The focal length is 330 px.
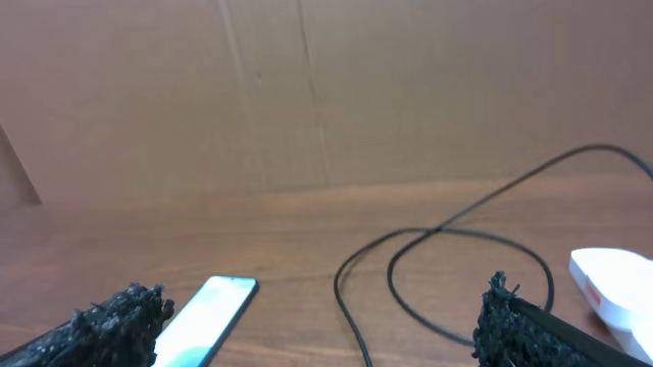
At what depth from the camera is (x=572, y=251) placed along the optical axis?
1.124 ft

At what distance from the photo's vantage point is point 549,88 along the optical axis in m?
0.51

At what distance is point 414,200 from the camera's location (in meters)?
0.56

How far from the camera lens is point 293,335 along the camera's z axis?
33.8 cm

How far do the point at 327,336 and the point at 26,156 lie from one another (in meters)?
0.97

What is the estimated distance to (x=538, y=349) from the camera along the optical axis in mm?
71

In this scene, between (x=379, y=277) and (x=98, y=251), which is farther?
(x=98, y=251)

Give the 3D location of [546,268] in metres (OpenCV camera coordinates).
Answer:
(0.244, 0.095, 0.360)

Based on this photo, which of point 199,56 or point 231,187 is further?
point 231,187

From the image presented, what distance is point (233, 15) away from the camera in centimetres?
58.5

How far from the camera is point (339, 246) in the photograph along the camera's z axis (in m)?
0.47

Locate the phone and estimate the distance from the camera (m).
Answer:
(205, 310), 0.385 m

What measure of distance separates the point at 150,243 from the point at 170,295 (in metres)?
0.18

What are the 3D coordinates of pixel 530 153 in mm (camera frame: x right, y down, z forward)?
(350, -49, 557)

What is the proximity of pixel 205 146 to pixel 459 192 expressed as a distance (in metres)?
0.51

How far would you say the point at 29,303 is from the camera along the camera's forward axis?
0.47 metres

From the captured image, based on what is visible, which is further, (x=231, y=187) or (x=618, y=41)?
(x=231, y=187)

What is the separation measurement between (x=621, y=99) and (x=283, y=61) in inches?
21.29
